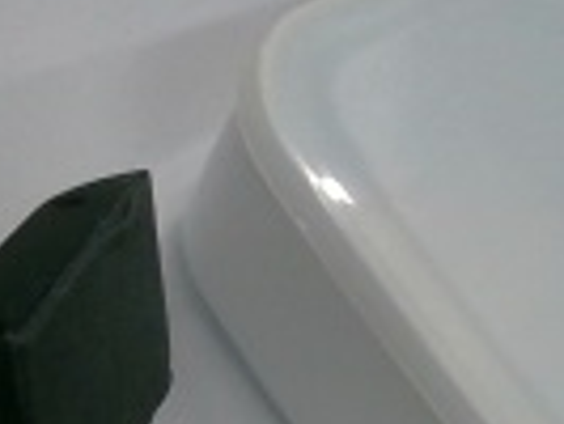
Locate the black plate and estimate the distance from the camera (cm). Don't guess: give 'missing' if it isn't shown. missing
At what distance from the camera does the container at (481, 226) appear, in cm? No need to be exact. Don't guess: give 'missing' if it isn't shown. 16
